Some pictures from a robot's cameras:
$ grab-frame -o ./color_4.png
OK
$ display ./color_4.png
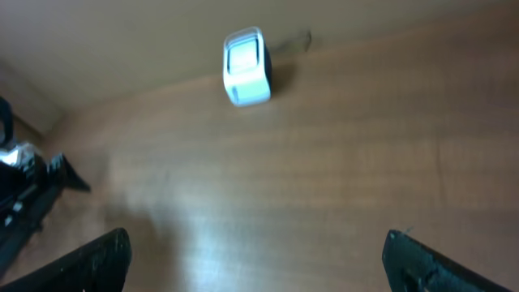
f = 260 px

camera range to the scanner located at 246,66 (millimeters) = 517
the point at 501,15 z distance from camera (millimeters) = 438
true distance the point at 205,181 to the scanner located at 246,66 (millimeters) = 235
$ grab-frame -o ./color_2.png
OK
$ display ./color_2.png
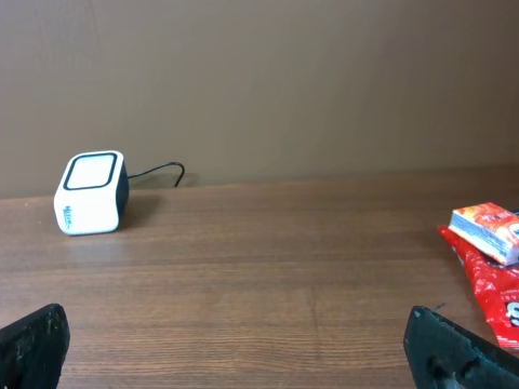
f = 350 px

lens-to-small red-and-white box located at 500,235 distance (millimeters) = 359
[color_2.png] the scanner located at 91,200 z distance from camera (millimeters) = 473
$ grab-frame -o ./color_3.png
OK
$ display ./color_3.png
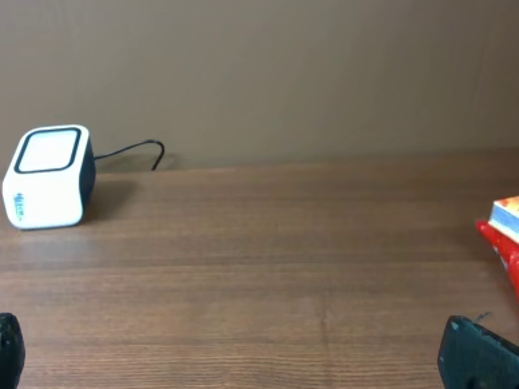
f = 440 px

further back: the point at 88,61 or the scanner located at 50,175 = point at 88,61
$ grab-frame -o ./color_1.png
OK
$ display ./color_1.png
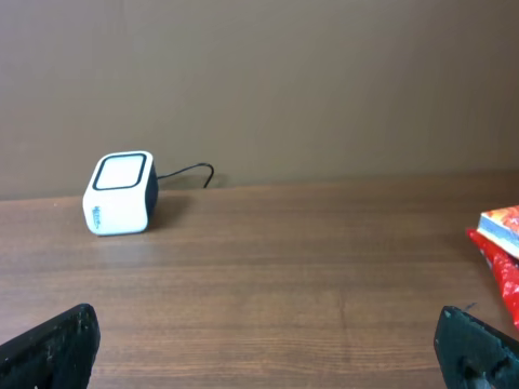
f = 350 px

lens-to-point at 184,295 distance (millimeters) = 386
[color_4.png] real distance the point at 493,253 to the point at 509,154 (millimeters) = 124
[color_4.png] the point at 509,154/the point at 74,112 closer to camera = point at 509,154
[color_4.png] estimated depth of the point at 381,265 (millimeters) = 279
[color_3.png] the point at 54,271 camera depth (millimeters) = 421
